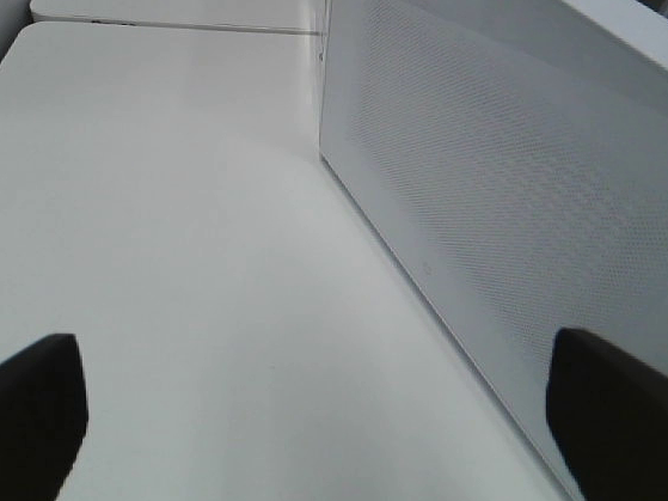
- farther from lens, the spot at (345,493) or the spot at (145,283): the spot at (145,283)
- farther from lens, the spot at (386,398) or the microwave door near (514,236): the spot at (386,398)
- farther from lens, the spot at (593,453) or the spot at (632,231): the spot at (632,231)
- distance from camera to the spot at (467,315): 40.4 centimetres
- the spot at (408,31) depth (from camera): 35.9 centimetres
